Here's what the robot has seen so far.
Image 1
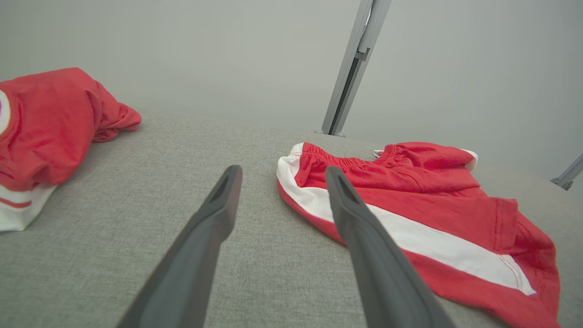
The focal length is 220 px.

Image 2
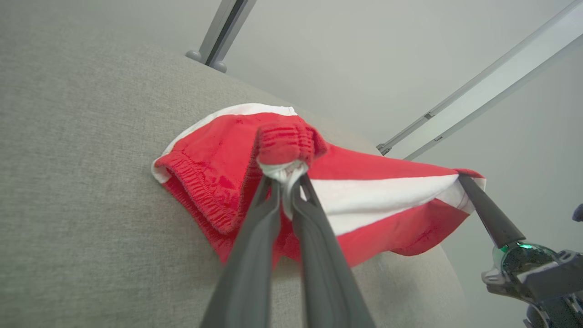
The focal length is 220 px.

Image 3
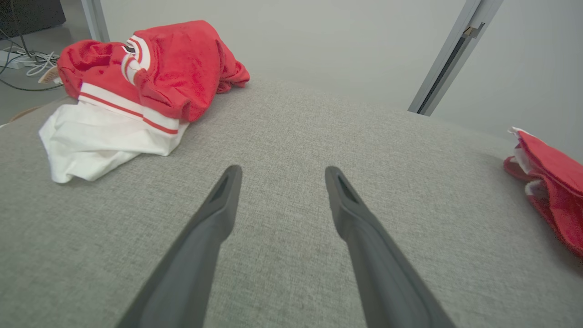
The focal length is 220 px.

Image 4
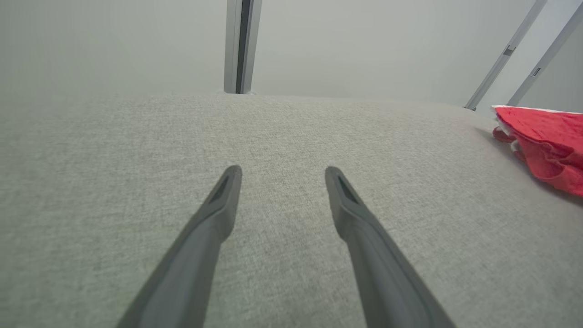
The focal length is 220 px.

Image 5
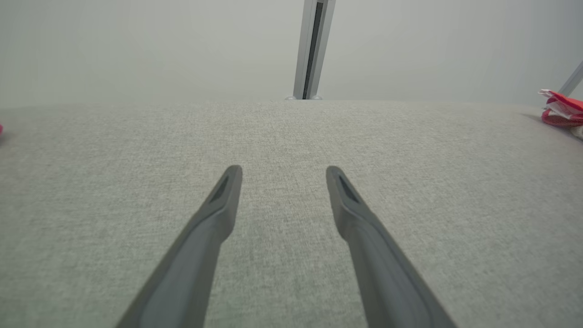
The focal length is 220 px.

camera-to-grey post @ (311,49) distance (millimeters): 557
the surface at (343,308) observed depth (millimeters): 101
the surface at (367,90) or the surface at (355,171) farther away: surface at (367,90)
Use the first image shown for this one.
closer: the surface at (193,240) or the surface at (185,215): surface at (193,240)
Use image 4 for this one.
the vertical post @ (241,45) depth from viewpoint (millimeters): 515
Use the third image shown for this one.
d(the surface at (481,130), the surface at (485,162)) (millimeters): 509
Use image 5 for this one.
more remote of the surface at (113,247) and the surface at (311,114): surface at (311,114)
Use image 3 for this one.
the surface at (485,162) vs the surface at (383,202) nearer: surface at (383,202)
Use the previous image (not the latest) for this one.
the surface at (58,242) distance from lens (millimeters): 89
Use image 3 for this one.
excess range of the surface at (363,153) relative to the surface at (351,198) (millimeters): 146
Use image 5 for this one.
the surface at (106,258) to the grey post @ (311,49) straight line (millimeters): 571
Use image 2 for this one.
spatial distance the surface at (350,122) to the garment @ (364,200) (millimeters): 908
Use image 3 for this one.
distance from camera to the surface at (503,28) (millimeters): 488
